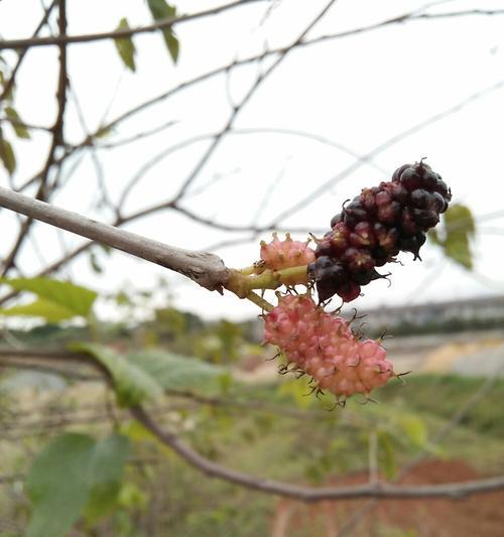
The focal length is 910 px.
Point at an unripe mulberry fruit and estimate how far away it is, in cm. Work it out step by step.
Location: (378, 230)
Opposite edges: (317, 286), (437, 174)
Size in pixels = √((437 − 317)² + (286 − 174)²) = 164 px
Real size ≈ 2.5 cm
Distance = focal length × real size ÷ size in pixels = 910 × 2.5 ÷ 164 = 13.9 cm
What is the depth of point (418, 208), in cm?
13.8
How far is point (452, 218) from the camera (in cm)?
29.8
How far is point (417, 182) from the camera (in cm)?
14.0
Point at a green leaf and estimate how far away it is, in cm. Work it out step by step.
Location: (176, 370)
Opposite edges: (126, 358), (219, 379)
Size in pixels = √((219 − 126)² + (379 − 358)²) = 95 px
Real size ≈ 3.2 cm
Distance = focal length × real size ÷ size in pixels = 910 × 3.2 ÷ 95 = 30.7 cm
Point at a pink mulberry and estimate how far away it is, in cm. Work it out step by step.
Location: (326, 348)
Opposite edges: (271, 310), (382, 385)
Size in pixels = √((382 − 271)² + (385 − 310)²) = 134 px
Real size ≈ 2.1 cm
Distance = focal length × real size ÷ size in pixels = 910 × 2.1 ÷ 134 = 14.3 cm
